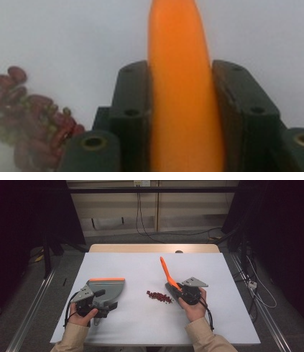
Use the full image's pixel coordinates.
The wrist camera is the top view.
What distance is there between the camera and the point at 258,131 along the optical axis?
0.244 ft

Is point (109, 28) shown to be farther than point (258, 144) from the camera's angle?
Yes

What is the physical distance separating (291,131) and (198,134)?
0.022 meters

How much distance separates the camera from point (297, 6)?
24.5 centimetres

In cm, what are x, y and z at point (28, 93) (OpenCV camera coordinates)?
(-7.3, 0.4, 19.6)

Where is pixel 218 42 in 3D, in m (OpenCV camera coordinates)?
(0.045, -0.029, 0.222)

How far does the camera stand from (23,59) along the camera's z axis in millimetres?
215

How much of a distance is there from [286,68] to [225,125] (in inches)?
5.39

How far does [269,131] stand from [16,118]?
0.490 ft

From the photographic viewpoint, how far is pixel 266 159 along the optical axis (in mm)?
76

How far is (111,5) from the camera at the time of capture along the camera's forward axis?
0.250 metres

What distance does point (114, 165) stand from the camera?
0.063m

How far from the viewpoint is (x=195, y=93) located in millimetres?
91

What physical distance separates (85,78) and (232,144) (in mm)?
137

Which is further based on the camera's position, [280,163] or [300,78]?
[300,78]

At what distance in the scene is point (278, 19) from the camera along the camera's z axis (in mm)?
237

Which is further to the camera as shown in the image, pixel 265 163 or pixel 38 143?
pixel 38 143
